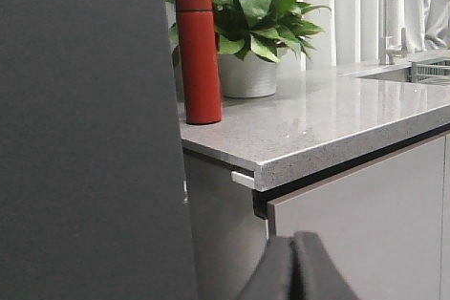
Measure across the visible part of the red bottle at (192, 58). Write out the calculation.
True size ≈ 6.9 cm
Opposite edges: (180, 60), (216, 56)
Size in the image = sqrt((216 - 180)^2 + (60 - 56)^2) = 36 px
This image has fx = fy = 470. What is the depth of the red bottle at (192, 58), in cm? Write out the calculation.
Depth = focal length * true size / size in the image = 470 * 6.9 / 36 = 90.1 cm
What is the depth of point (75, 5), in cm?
42.2
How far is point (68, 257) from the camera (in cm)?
46.3
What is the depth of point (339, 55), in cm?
176.0
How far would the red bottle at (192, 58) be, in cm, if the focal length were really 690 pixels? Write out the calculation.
Depth = focal length * true size / size in the image = 690 * 6.9 / 36 = 132.2 cm
